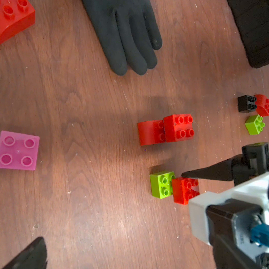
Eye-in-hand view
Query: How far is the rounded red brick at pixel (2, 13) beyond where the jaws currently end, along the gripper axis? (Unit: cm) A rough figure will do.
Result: About 13 cm along the axis.
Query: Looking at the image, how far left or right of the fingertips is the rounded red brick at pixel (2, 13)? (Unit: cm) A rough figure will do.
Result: 12 cm left.
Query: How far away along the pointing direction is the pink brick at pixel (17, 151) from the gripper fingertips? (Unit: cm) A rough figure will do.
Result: About 8 cm.
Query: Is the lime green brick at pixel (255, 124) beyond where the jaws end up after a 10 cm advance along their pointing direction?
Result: yep
